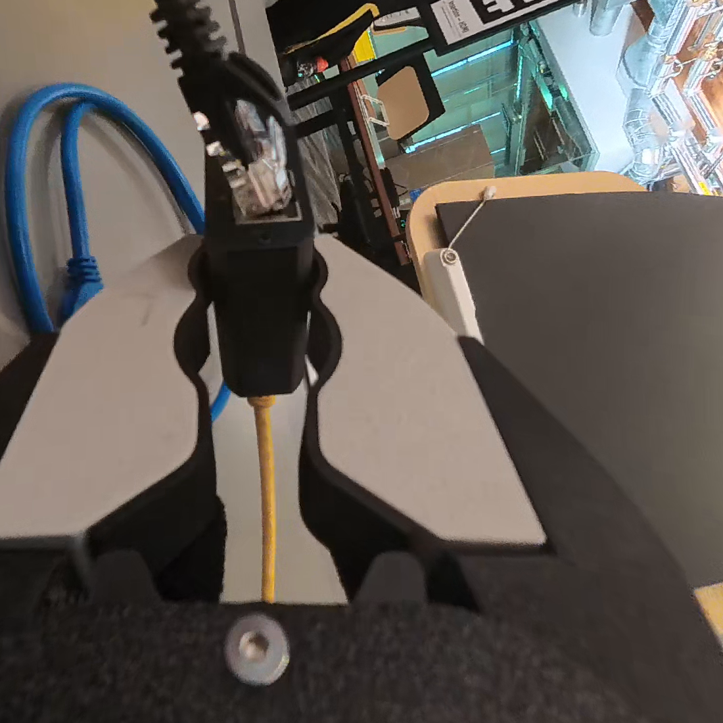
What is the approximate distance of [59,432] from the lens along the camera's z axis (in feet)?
0.231

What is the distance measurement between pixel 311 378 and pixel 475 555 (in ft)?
1.245

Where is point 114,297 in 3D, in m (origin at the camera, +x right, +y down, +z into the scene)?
(-0.048, -0.012, 0.095)

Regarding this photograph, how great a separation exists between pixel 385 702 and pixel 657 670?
28 millimetres

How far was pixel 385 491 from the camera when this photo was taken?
0.239 feet

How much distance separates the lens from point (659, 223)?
504 mm

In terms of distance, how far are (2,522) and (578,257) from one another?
1.504 ft

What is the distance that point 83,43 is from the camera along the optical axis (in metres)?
0.215

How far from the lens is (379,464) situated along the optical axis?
7.6cm

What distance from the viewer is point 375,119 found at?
276.6cm

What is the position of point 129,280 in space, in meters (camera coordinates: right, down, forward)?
(-0.047, -0.016, 0.099)

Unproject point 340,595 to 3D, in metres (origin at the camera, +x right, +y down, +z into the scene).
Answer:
(-0.020, 0.155, 0.391)

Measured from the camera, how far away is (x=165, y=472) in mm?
69

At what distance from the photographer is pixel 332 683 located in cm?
5.2

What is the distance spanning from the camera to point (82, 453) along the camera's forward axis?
0.069 metres
